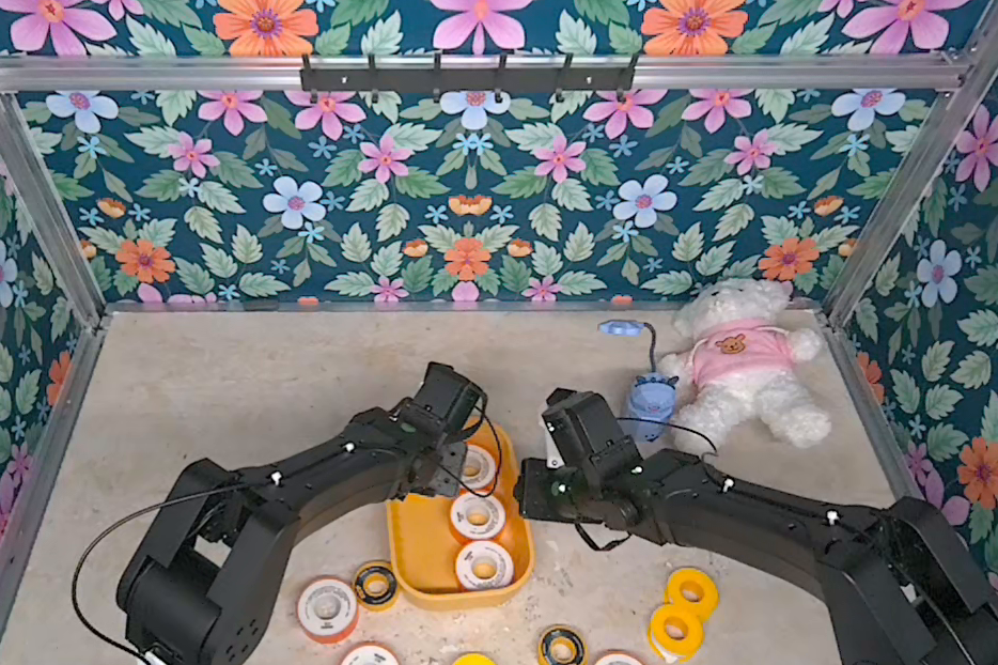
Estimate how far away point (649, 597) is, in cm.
92.4
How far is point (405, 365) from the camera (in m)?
1.157
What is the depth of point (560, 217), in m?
1.136
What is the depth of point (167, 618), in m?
0.527
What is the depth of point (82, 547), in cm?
97.2
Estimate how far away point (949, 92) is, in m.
0.957
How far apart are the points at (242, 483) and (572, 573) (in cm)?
52.2
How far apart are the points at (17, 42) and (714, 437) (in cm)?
97.9
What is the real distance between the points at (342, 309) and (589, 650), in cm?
64.1
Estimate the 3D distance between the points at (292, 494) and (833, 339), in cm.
99.9
